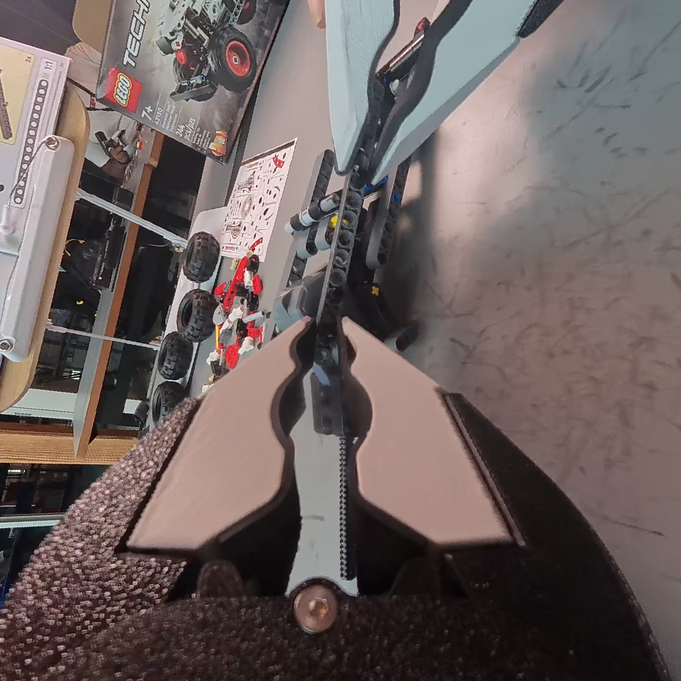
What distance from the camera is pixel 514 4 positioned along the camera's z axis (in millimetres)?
119

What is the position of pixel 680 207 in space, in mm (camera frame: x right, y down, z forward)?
(94, -36, 110)

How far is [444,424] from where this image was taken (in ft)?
0.29

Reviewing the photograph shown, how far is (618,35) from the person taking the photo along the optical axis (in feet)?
0.45

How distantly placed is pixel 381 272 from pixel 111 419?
5.841ft

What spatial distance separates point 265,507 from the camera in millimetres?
67

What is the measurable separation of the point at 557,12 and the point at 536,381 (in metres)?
0.14

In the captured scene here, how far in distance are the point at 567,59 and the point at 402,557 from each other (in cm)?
17.8

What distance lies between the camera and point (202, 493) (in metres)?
0.07

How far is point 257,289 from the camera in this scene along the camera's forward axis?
0.32m

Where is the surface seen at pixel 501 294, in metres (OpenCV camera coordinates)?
(0.061, -0.016, 0.148)

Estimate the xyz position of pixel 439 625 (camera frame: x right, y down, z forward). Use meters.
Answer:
(0.013, 0.038, 0.048)

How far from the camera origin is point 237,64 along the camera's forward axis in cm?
43.0

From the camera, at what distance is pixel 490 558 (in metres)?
0.06

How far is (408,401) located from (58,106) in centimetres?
45.9

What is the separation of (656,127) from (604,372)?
0.07 meters

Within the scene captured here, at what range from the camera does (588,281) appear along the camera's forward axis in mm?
124

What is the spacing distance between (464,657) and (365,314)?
0.447ft
